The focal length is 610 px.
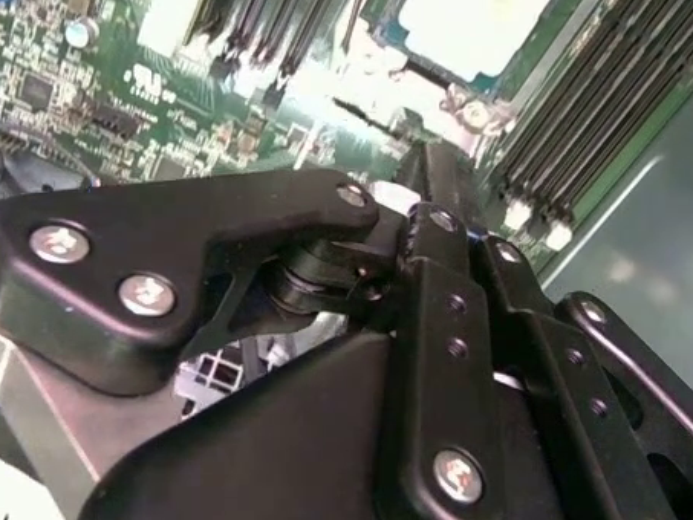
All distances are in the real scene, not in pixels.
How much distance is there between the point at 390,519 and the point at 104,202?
0.053 m

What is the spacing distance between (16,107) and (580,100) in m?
0.226

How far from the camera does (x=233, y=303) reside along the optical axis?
10.3 cm

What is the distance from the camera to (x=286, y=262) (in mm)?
109

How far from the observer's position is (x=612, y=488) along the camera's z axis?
71mm

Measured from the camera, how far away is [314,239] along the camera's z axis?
4.13 inches

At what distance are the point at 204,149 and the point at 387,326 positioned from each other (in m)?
0.182

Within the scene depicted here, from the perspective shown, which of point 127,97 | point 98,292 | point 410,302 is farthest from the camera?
point 127,97

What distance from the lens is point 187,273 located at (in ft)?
0.254

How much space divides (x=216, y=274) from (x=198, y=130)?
0.174m

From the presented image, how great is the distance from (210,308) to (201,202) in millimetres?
18

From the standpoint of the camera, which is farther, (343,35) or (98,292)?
(343,35)

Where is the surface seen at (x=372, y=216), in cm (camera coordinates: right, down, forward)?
(0.5, -0.8, 11.2)

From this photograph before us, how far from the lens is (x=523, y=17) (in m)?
0.202

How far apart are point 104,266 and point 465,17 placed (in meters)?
0.172

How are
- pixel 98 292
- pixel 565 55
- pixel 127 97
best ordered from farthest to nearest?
pixel 127 97, pixel 565 55, pixel 98 292

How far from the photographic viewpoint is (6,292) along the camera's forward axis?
6.8 centimetres

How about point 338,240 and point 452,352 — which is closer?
point 452,352

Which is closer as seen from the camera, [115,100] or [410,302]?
[410,302]

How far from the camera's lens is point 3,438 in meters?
0.080

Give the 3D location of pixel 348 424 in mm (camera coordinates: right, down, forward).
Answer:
(0, 19, 73)

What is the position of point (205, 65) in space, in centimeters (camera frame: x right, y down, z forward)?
(-5.0, -7.0, 21.5)

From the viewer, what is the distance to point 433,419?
69mm
